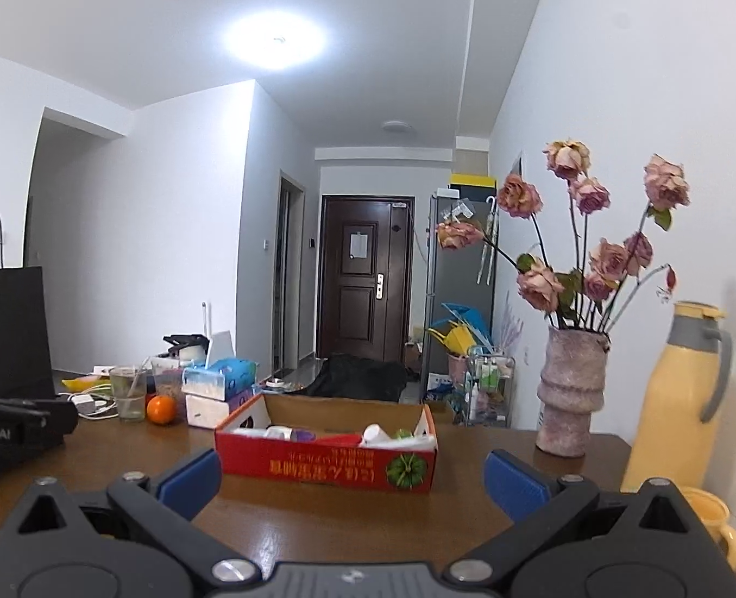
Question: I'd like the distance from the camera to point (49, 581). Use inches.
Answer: Approximately 1.4 in.

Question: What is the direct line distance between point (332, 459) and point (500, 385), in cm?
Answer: Approximately 184.8 cm.

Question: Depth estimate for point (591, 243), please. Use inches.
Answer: Approximately 47.6 in.

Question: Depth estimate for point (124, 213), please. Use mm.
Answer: Approximately 3145 mm.

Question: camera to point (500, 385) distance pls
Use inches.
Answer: Approximately 85.6 in.

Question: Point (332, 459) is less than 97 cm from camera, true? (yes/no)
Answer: Yes.

